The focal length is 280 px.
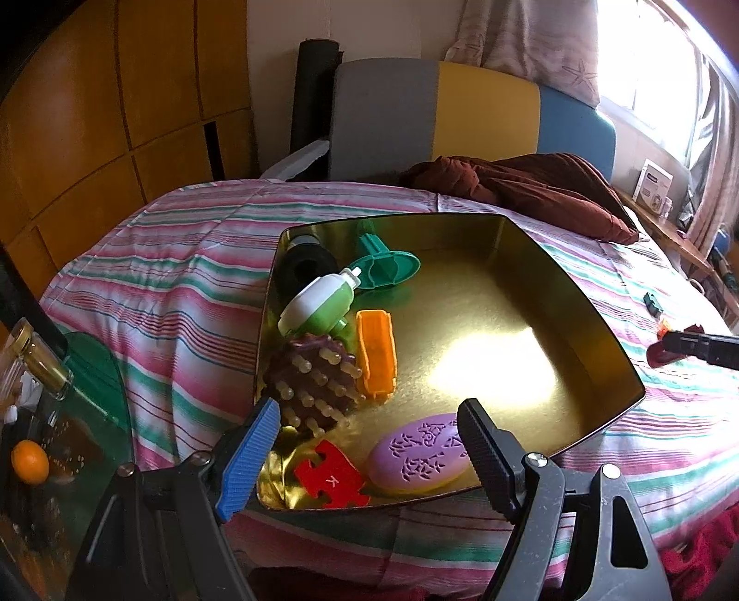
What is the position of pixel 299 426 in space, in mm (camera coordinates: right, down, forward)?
(-41, 63, 160)

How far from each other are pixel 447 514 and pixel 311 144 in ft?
3.532

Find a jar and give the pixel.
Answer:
[39, 370]

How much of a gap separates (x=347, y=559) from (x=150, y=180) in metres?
1.072

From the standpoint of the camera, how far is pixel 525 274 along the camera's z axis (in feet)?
0.980

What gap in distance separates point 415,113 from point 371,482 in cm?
105.4

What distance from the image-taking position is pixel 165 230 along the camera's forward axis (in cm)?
43.1

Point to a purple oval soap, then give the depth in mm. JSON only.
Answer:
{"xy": [418, 460], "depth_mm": 149}

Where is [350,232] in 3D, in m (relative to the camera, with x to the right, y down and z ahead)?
(-0.019, -0.104, 0.314)

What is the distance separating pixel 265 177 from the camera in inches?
24.80

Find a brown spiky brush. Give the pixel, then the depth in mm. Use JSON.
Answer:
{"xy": [314, 389], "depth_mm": 163}

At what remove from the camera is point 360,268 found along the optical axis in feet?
0.896

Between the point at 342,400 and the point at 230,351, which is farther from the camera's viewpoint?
the point at 230,351

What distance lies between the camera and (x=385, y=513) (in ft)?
0.497

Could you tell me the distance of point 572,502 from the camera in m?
0.051

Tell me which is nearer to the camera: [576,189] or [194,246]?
[194,246]

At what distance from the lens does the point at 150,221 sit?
1.550 ft

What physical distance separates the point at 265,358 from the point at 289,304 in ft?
0.146

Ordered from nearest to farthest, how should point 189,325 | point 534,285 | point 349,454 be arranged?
point 349,454, point 189,325, point 534,285

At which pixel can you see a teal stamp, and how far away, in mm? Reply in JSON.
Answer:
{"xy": [388, 266], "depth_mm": 285}

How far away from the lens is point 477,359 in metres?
0.234

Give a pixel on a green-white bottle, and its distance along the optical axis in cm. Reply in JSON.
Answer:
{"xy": [321, 305], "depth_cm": 20.5}

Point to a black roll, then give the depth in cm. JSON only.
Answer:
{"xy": [303, 271], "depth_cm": 27.1}
